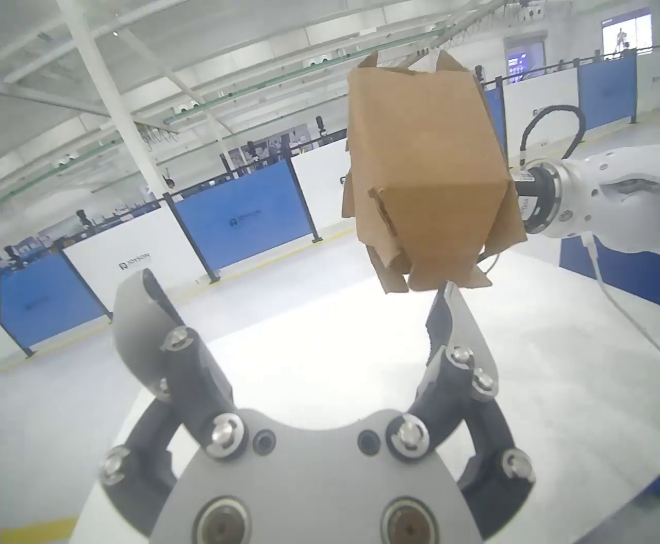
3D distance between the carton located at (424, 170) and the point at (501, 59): 7932mm
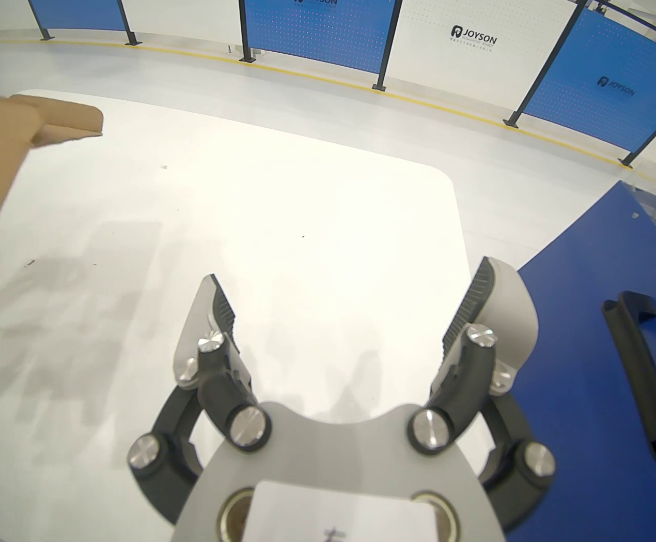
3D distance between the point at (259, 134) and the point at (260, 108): 1961mm
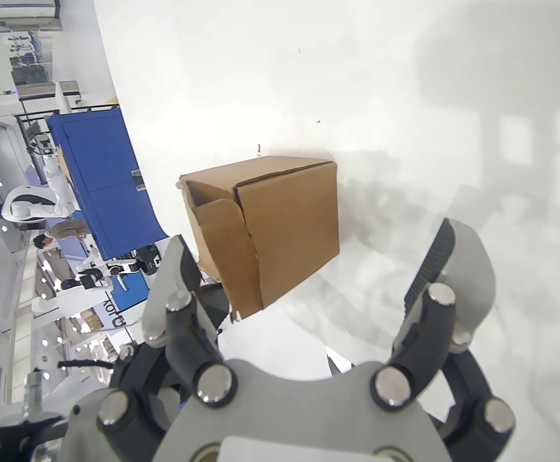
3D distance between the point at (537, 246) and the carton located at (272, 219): 130mm
